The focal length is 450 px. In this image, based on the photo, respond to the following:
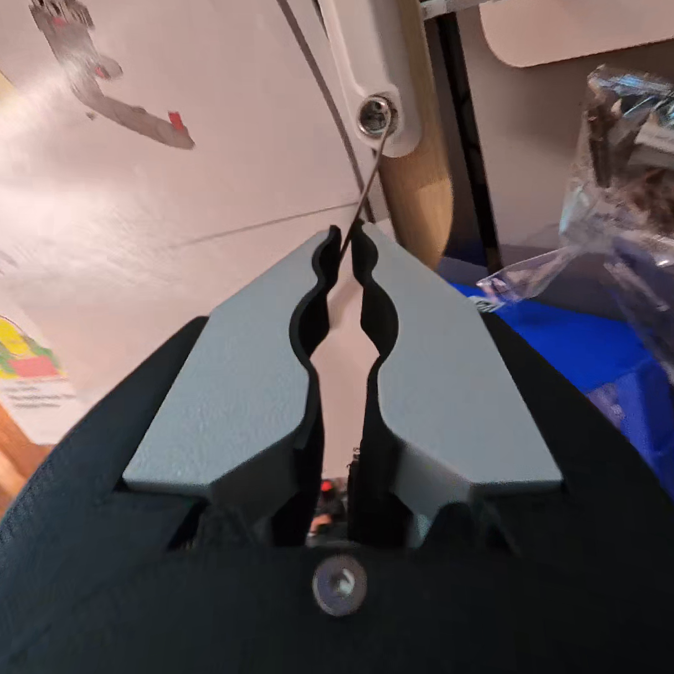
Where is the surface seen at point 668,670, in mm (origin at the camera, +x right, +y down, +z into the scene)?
(32, 31, 48)

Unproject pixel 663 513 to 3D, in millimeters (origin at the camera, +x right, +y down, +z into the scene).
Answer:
(44, 23, 63)

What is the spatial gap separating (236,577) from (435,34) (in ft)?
1.188

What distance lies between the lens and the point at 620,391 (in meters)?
0.268

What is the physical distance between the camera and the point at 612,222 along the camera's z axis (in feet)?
0.779

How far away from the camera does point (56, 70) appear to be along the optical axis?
12.2cm

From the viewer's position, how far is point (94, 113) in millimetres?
133

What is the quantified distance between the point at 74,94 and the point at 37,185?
0.049 metres

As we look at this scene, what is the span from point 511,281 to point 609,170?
0.099m

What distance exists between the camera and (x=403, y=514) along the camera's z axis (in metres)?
0.193

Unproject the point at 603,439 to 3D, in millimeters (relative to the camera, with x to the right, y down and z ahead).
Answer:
(42, 15, 72)

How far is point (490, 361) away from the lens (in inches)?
3.31

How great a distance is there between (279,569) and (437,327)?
0.054m

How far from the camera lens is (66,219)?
0.574 feet

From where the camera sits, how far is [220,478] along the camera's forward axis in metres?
0.067

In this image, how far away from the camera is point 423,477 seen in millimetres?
70
